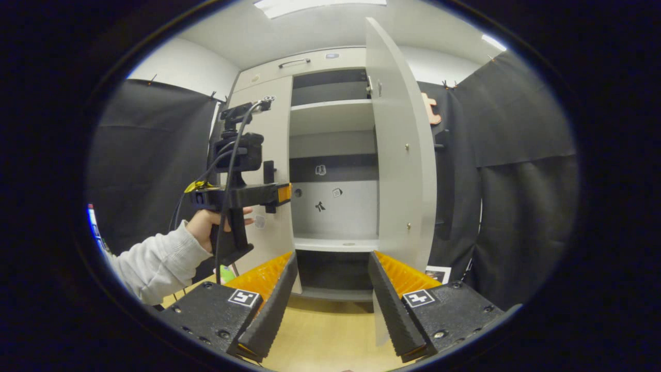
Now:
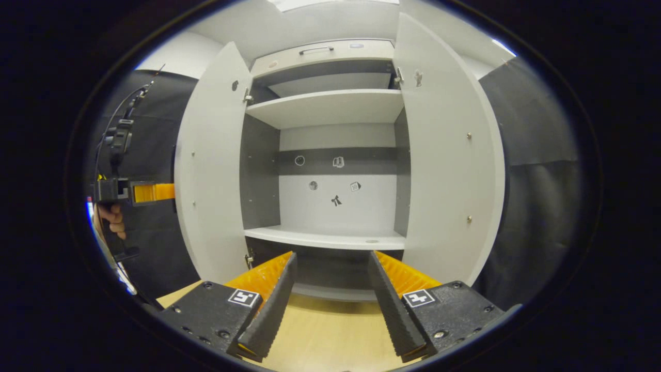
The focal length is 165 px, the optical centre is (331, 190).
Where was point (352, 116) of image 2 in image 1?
[331, 126]
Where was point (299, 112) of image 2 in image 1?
hidden
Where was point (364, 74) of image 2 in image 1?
[341, 84]
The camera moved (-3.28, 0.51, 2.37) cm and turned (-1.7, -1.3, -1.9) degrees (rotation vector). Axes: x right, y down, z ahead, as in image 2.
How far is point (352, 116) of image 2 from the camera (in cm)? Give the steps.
In image 1: (331, 126)
Lens distortion: too large to triangulate
Depth by eye ≈ 32.8 cm
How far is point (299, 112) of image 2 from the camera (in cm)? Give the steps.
In image 1: hidden, so can't triangulate
Depth by eye ≈ 30.5 cm
